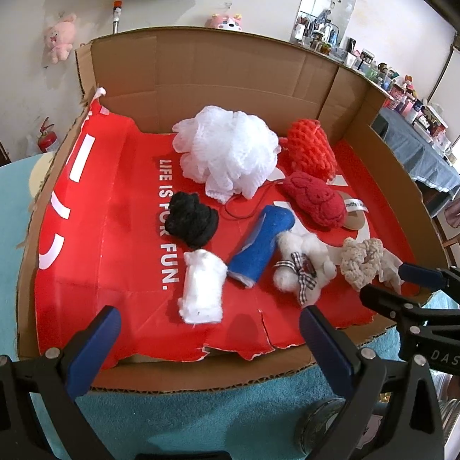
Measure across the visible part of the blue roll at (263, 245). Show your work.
Real size ≈ 2.3 cm
Edge pixels: (248, 236), (274, 252)
Size in the image = sqrt((274 - 248)^2 + (252 - 236)^2) = 31 px
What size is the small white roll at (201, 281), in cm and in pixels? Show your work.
Real size ≈ 4.8 cm
Edge pixels: (198, 323), (205, 250)
Size in the image = sqrt((205 - 198)^2 + (323 - 250)^2) = 73 px
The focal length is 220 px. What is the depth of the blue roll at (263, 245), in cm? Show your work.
Depth = focal length * real size / size in the image = 220 * 2.3 / 31 = 16.3 cm
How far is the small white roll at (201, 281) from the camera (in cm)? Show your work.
Depth = focal length * real size / size in the image = 220 * 4.8 / 73 = 14.5 cm
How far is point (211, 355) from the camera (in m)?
0.131
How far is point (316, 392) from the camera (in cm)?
13.0
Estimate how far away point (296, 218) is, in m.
0.202
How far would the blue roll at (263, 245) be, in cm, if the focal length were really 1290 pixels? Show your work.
Depth = focal length * real size / size in the image = 1290 * 2.3 / 31 = 95.7 cm
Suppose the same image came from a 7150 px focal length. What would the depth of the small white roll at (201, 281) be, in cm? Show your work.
Depth = focal length * real size / size in the image = 7150 * 4.8 / 73 = 470.1 cm
